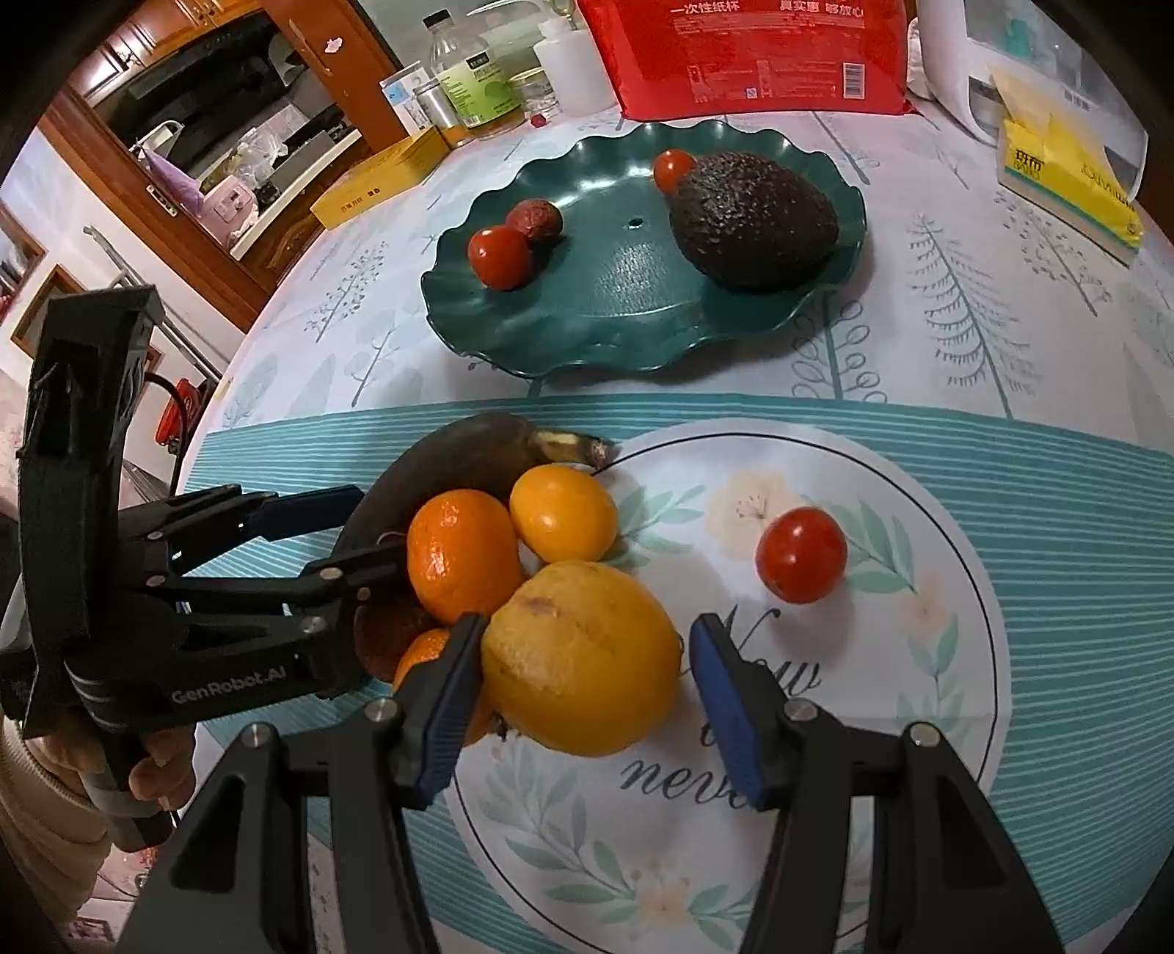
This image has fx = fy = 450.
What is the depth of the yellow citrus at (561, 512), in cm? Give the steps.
True size: about 3.3 cm
Edges: (511, 514), (616, 510)
Apparent size = sqrt((616 - 511)^2 + (514 - 510)^2) = 105 px
Distance = focal length * true size / apparent size = 450 * 3.3 / 105 = 14.1 cm
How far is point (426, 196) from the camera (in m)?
0.366
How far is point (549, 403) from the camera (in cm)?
18.9
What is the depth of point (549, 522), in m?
0.135
